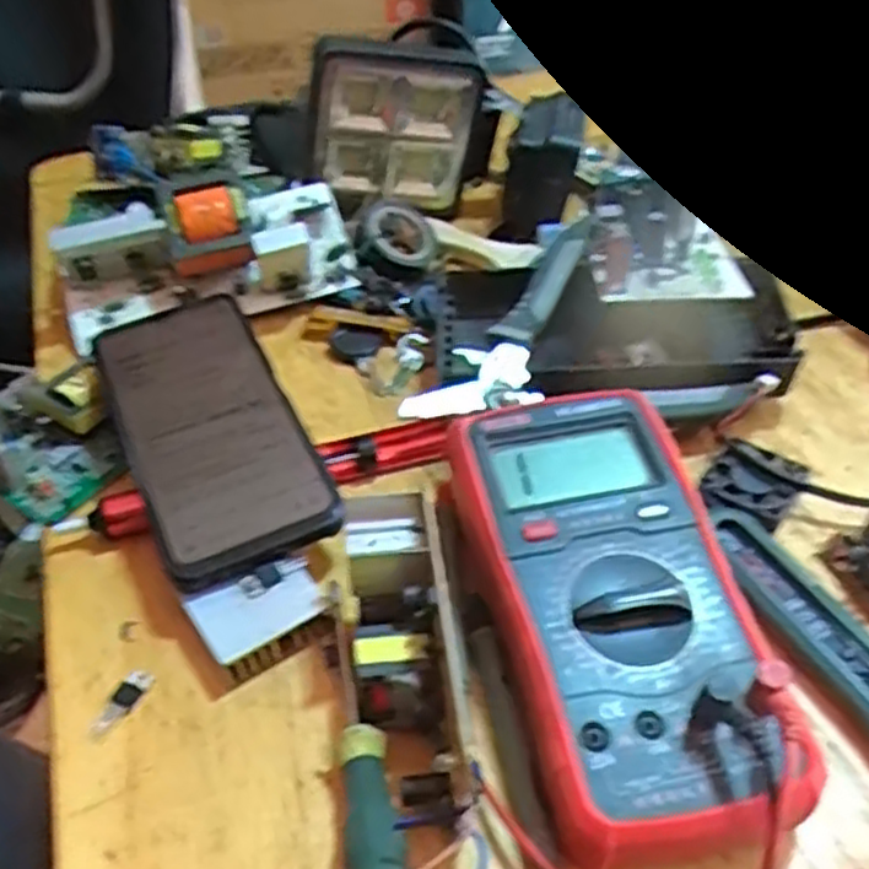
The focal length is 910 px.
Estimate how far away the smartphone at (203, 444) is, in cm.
41.7
